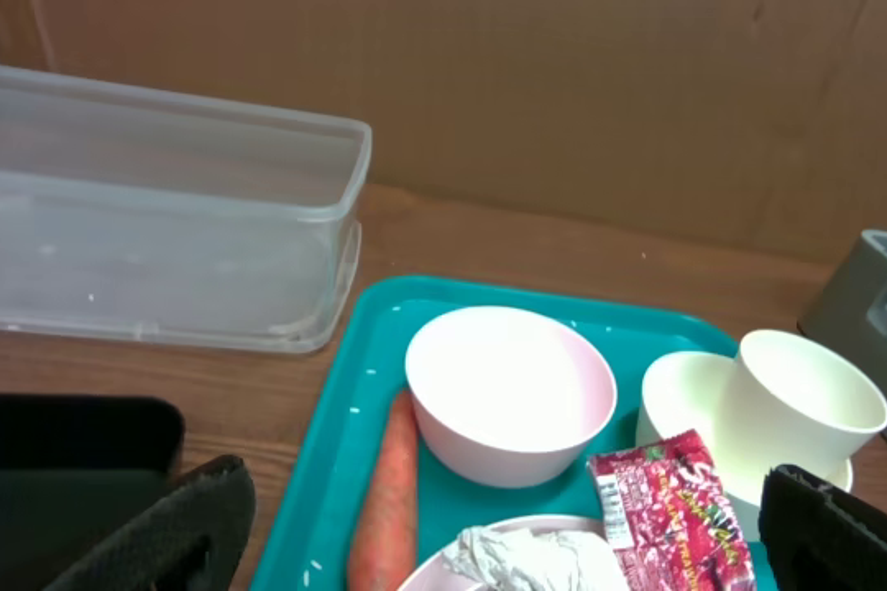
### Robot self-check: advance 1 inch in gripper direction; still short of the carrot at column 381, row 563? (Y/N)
Y

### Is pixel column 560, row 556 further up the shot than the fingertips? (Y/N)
N

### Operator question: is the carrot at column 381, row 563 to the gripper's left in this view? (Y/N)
Y

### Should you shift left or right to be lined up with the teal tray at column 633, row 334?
right

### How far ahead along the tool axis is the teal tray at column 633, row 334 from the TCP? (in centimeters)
31.4

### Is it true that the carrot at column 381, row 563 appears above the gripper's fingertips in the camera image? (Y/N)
N

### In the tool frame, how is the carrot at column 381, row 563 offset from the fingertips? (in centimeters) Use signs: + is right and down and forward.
[-5.2, 12.3, 7.8]

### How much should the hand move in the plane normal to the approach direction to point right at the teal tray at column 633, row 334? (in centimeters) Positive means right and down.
[10.3, 15.0]

